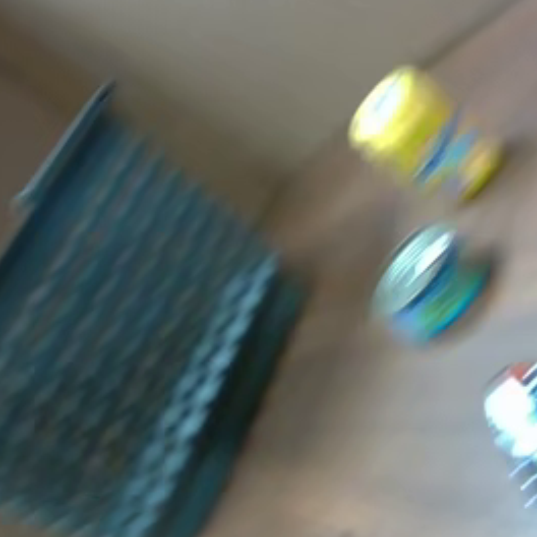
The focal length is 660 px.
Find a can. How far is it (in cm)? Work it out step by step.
Pixel: (413, 135)
Edges: (371, 92), (474, 192)
Apparent span = sqrt((474 - 371)^2 + (192 - 92)^2) = 144 px
Physical span: about 10.8 cm
Distance from the camera = focal length * physical span / apparent span = 660 * 10.8 / 144 = 49.5 cm
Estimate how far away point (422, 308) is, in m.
0.43
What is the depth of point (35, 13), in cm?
98.8
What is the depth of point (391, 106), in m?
0.47
